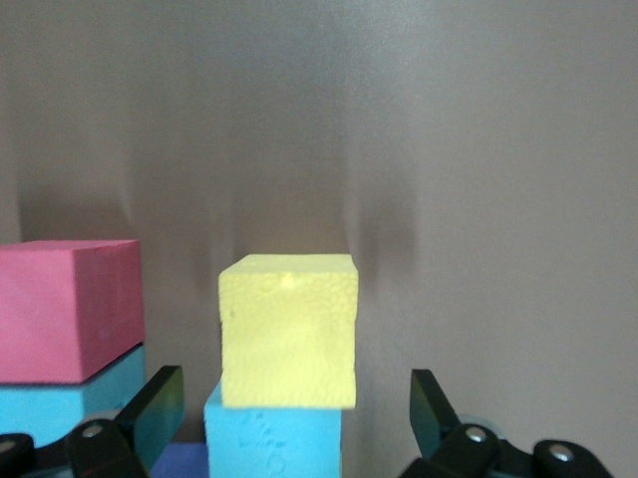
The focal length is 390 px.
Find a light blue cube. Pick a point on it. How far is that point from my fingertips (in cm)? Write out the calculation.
Where the fingertips would meet: pixel (297, 389), depth ≈ 16.4 cm
Light blue cube: pixel (274, 438), depth ≈ 16.9 cm
Forward = object depth − fingertip depth = 16.9 − 16.4 = 0.5 cm
Right of the fingertips ≈ -1.1 cm
Down from the fingertips ≈ 2.4 cm
Straight-line distance = √(forward² + right² + down²) = √(0.5² + (-1.1)² + 2.4²) = 2.7 cm
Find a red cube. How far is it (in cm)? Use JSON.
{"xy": [68, 309], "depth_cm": 16.6}
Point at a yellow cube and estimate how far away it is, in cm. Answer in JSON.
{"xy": [288, 329], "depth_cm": 16.0}
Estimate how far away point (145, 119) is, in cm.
21.7
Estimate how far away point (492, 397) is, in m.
0.228
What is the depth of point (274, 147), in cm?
21.7
